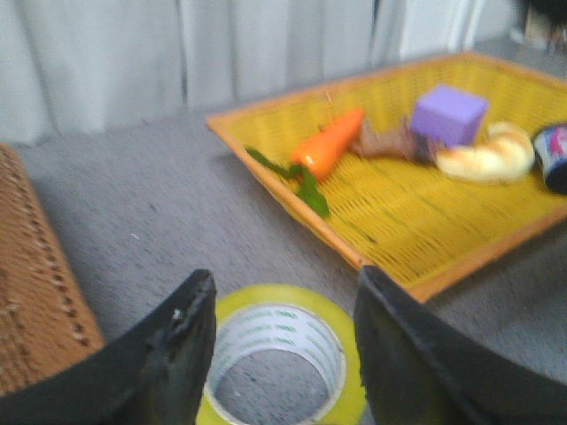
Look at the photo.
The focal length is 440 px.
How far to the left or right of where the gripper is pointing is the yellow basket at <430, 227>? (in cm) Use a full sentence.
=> The side offset from the fingertips to the yellow basket at <430, 227> works out to 14.1 cm right.
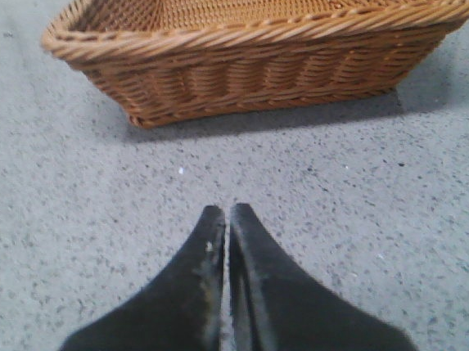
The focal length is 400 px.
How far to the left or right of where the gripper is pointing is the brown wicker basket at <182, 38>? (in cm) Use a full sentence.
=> The side offset from the fingertips to the brown wicker basket at <182, 38> works out to 1.8 cm left.
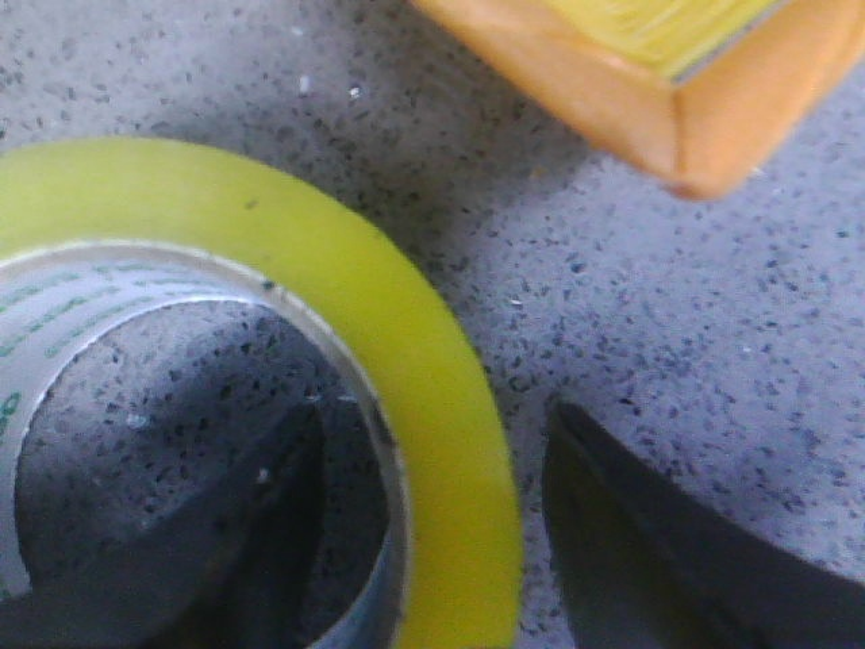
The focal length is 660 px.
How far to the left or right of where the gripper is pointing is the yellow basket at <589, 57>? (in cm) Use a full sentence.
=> The side offset from the fingertips to the yellow basket at <589, 57> works out to 1.8 cm right.
